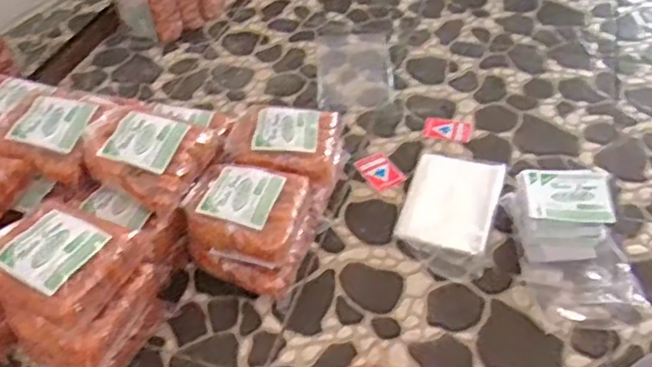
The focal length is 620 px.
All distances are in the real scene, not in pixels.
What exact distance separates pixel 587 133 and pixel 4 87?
96.9cm

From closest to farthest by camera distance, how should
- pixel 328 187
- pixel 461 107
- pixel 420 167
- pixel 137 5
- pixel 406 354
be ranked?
pixel 406 354
pixel 328 187
pixel 420 167
pixel 461 107
pixel 137 5

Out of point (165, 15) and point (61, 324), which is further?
point (165, 15)

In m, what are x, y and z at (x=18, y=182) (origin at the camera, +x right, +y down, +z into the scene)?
(-0.408, -0.001, 0.823)

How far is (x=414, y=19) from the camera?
4.346ft

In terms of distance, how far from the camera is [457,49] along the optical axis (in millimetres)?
1249

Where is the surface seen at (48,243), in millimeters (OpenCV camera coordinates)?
(-317, 68, 711)

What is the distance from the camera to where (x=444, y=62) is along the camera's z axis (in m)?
1.206

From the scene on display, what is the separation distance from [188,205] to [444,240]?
1.211 ft

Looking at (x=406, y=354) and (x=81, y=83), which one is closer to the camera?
(x=406, y=354)

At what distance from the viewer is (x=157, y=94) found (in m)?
1.208

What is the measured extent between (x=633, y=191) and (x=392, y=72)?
0.474m

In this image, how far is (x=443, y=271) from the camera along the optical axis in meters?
0.862

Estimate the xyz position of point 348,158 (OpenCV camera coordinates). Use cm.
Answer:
(3.7, -4.1, 101.9)

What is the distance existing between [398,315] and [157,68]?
0.750 m

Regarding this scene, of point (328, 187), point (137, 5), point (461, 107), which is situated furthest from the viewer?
point (137, 5)

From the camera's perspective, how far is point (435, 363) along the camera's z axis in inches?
31.07

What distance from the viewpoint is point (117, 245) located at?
0.728 m

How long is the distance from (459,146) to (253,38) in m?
0.524

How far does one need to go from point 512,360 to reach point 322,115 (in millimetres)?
438

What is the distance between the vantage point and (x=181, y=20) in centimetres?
132.8

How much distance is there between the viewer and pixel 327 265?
2.955ft

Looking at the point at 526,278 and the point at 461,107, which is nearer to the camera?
the point at 526,278
